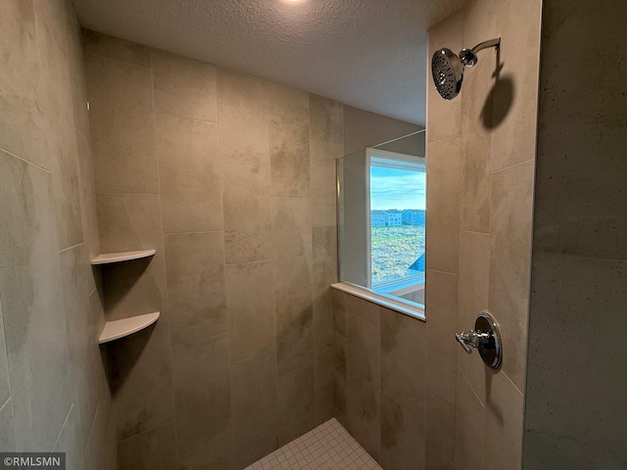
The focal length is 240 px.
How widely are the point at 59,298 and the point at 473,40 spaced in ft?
5.21

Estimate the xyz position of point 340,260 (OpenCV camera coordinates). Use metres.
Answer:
(0.21, 0.20, 1.87)

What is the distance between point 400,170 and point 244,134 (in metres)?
1.09

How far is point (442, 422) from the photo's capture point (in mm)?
1154

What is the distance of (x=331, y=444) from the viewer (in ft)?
5.54

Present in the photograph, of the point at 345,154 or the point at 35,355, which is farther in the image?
the point at 345,154

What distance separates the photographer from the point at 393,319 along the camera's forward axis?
4.50 feet

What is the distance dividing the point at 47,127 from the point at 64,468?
0.87m

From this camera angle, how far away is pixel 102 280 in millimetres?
1120

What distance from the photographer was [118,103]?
3.62 ft

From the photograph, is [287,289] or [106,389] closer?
[106,389]

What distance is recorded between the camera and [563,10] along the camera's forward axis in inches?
15.0

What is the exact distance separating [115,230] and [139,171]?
298 millimetres

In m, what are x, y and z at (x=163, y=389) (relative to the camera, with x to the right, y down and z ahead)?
(-0.79, 0.81, 1.27)

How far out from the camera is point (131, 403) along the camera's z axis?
1210 mm

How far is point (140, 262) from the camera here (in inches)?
46.8

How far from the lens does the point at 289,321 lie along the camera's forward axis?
165 centimetres

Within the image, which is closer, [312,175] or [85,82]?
[85,82]

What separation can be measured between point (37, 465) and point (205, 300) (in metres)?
0.89

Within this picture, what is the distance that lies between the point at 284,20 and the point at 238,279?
4.26 ft

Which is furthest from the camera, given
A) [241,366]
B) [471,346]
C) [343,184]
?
[343,184]

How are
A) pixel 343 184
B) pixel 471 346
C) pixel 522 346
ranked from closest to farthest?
pixel 522 346 < pixel 471 346 < pixel 343 184

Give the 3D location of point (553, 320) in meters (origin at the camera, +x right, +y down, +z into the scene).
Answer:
(0.42, 0.15, 0.42)
